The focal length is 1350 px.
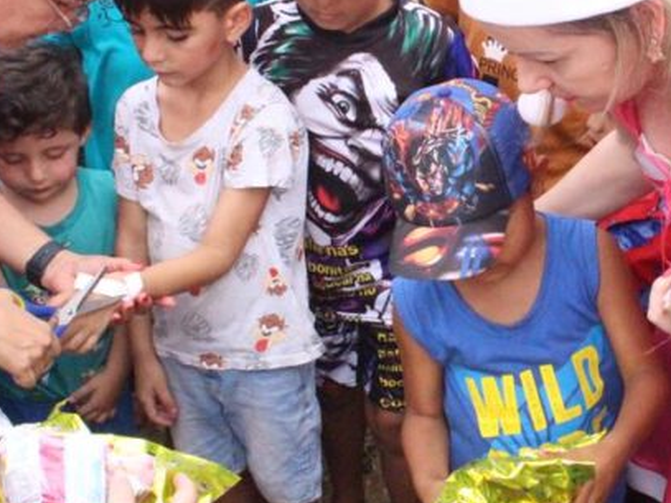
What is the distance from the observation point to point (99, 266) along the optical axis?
2.95 metres

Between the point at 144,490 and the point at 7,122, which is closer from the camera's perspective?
the point at 144,490

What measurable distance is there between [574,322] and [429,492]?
43 cm

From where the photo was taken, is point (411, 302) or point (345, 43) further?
point (345, 43)

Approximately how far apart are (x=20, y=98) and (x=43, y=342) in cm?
77

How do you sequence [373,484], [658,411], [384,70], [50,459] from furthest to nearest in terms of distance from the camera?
[373,484], [384,70], [658,411], [50,459]

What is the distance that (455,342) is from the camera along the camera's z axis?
2.58 metres

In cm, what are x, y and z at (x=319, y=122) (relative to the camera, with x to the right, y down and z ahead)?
(-4, -30, 319)

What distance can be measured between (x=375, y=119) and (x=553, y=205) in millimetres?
667

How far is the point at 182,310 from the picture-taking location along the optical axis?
10.6 feet

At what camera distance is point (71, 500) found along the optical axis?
2.03 meters

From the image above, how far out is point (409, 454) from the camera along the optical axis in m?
2.69

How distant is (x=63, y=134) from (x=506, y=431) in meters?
1.31

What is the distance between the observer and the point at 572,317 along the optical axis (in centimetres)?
256

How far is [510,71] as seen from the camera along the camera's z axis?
338 centimetres

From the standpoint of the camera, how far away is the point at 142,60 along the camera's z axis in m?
3.37

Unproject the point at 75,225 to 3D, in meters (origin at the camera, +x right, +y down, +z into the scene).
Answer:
(-0.61, -0.06, 3.31)

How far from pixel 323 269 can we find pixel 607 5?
1.45m

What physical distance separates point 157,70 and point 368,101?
48cm

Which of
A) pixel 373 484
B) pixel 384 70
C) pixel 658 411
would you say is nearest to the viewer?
pixel 658 411

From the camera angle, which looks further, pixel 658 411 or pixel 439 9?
pixel 439 9

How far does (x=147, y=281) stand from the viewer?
9.79ft

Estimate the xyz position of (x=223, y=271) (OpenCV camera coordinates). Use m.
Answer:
(-0.24, 0.04, 3.04)
